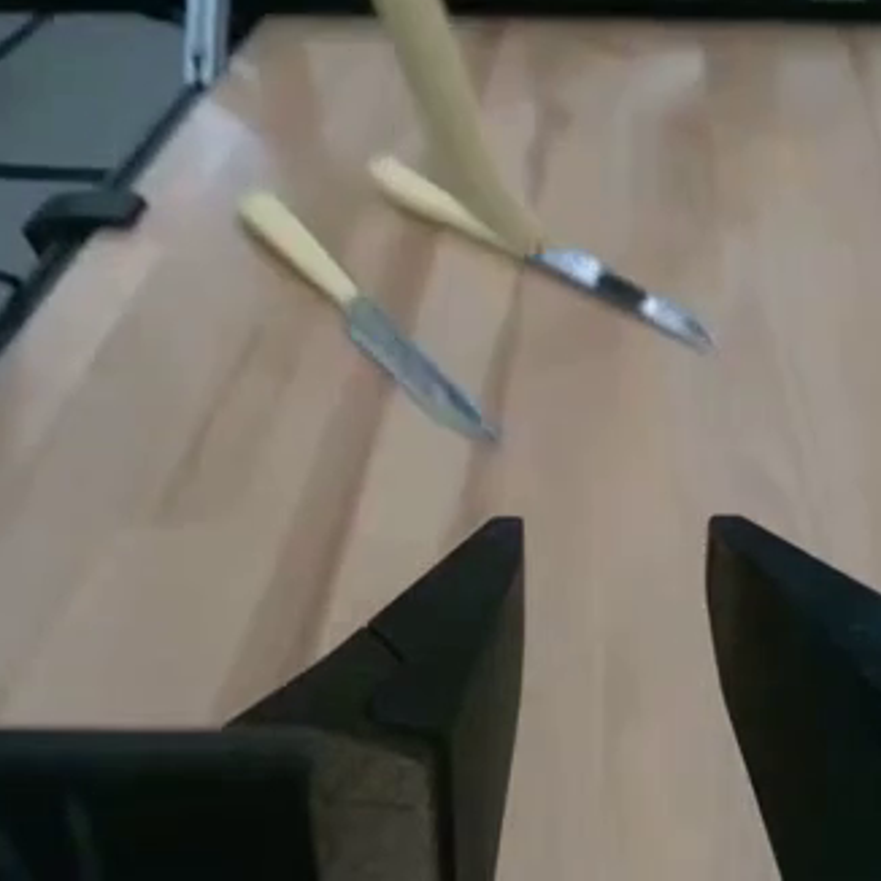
If your eyes travel down the frame, which of the thin silvery blade seen at (431,390) or the green-handled knife seen at (268,217) is the final one they meet?
(A) the green-handled knife (B) the thin silvery blade
(B) the thin silvery blade
Suppose the image is mirrored across its horizontal midline. Is the green-handled knife seen at (268,217) then right or left of centre?
(A) right (B) left
(B) left
Counting items across the picture from one side, which side, right or left, should you count from for the green-handled knife seen at (268,217) to be counted after the thin silvery blade seen at (431,390)?
(A) right (B) left
(A) right
